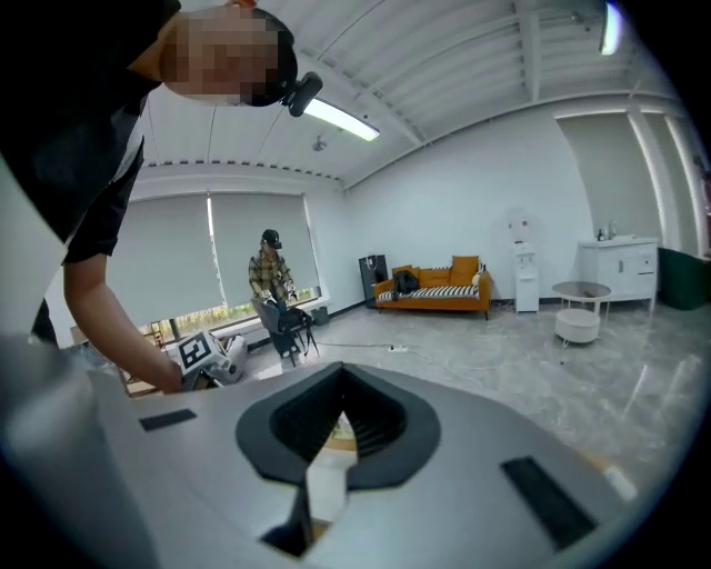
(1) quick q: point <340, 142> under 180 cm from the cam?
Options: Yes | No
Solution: No
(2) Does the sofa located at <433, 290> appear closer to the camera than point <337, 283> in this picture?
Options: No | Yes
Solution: Yes
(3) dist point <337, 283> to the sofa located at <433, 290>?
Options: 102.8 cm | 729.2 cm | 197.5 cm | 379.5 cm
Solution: 197.5 cm
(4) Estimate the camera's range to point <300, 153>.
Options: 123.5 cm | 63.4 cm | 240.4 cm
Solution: 240.4 cm
